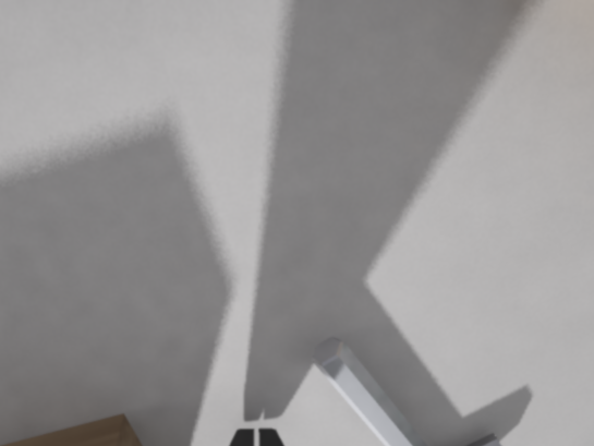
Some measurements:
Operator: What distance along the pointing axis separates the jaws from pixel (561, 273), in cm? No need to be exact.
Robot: 1 cm forward.
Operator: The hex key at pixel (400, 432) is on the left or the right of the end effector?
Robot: Right, I think.
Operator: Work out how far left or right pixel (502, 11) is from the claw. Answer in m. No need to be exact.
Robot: It comes to 0.04 m right.
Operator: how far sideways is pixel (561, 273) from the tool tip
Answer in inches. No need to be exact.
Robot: That's 3 in right.
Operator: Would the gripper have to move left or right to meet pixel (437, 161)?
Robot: I'm going with right.
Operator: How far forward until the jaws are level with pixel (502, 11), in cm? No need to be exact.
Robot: 1 cm ahead.
